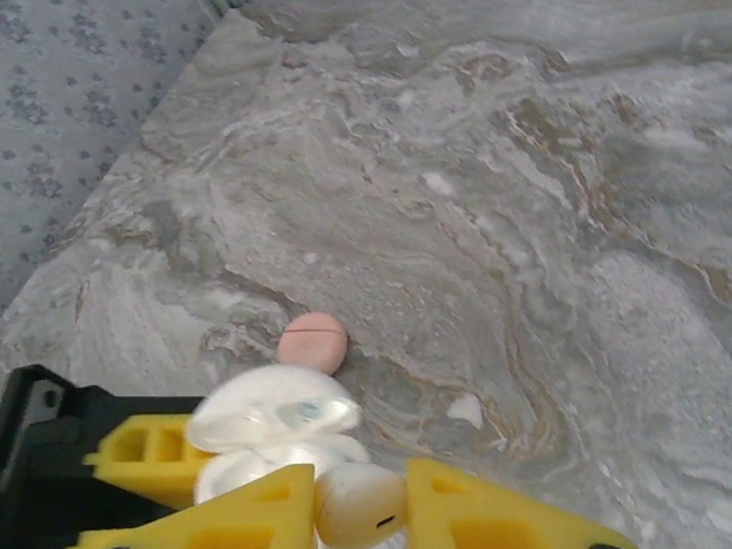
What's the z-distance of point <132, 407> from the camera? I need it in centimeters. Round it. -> Roughly 17 cm from the viewpoint.
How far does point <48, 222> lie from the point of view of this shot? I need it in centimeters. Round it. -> Close to 65 cm.
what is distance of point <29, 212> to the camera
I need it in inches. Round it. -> Approximately 25 in.
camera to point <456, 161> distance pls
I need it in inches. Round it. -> 16 in.
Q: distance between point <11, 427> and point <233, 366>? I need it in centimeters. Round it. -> Around 23 cm, point to point.
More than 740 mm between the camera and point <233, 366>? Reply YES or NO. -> NO
